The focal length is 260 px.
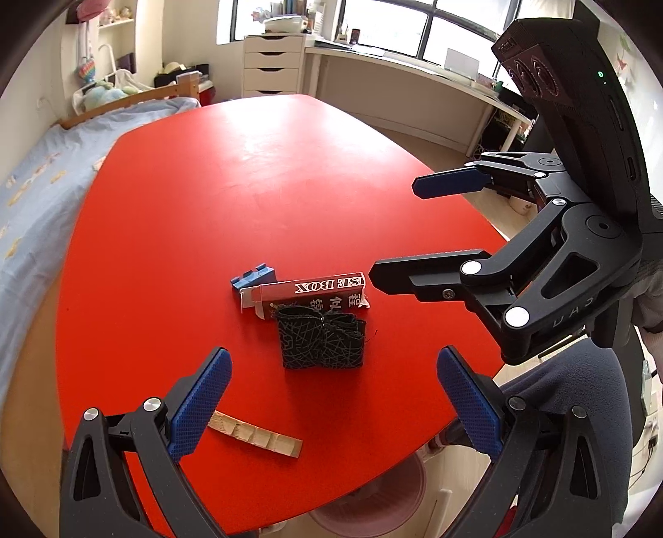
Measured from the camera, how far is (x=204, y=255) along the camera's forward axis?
203 mm

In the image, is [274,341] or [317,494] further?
[274,341]

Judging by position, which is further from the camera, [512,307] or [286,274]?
[286,274]

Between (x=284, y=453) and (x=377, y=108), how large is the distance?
2.089 m

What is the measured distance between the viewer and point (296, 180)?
287 mm

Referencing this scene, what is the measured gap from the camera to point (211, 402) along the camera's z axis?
8.4 cm

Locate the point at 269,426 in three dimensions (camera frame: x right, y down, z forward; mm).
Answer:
(-40, 89, 134)

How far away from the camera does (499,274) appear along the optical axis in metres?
0.071

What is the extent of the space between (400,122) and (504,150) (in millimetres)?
847

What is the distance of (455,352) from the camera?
0.096 meters

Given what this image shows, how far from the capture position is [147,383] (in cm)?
13.1

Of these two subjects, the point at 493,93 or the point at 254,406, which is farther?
the point at 493,93

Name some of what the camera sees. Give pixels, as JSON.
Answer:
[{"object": "desk", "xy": [414, 74]}]

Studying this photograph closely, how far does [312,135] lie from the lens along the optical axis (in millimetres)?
377

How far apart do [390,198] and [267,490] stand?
0.308m

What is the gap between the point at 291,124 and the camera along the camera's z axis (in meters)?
0.402

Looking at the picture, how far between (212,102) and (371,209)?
2.156m

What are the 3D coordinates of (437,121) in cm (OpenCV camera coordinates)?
(80.7, -124.9, 160.8)
